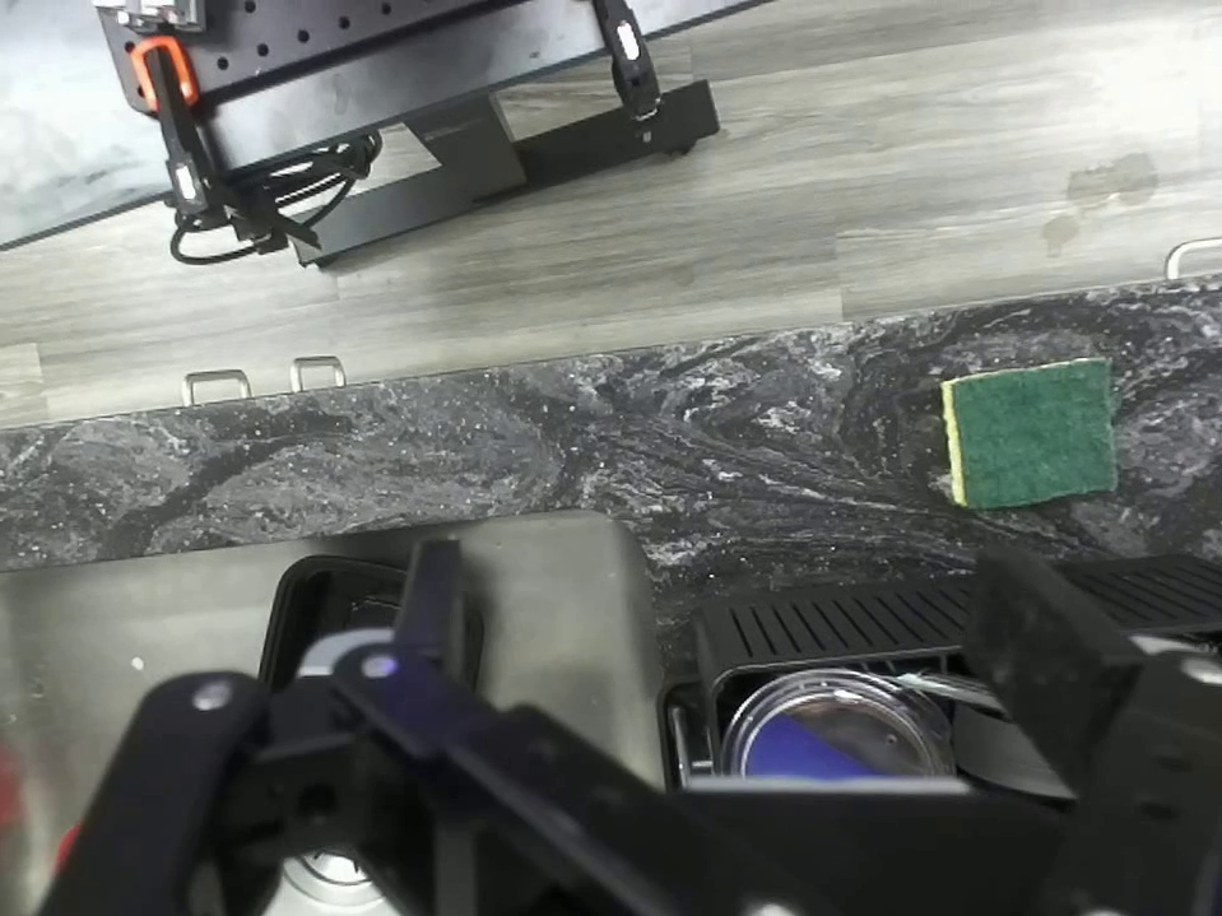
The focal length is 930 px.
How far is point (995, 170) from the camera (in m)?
1.32
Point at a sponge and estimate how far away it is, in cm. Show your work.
Location: (1032, 435)
Edges: (1024, 368), (1041, 504)
Apparent size = sqrt((1041 - 1024)^2 + (504 - 368)^2) = 137 px
Physical size: about 7.3 cm
Depth = focal length * physical size / apparent size = 930 * 7.3 / 137 = 49.6 cm
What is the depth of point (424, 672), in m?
0.12
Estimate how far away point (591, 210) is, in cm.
140.7
